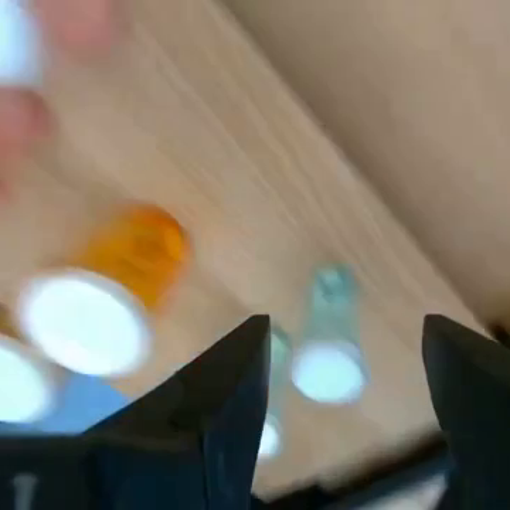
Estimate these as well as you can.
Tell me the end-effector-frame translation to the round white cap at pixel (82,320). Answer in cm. 9.4 left, 2.6 down, 5.1 forward
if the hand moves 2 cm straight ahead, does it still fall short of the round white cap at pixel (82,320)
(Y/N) Y
